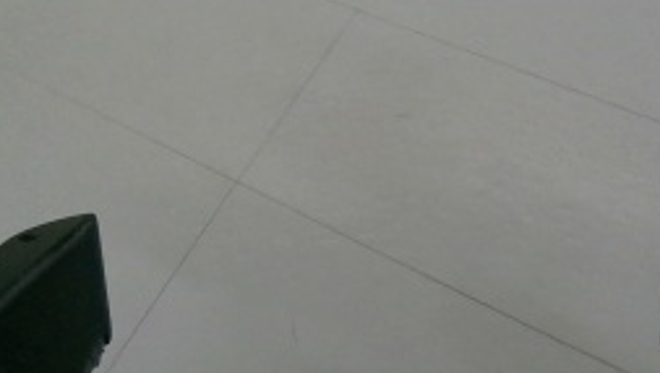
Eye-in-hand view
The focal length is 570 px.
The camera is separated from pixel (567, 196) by 19.6 cm.
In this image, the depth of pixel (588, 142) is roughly 20.5 cm.
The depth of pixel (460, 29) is 23.2 cm.
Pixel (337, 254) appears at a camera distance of 19.3 cm.
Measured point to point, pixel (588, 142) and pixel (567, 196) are 2.4 cm apart.
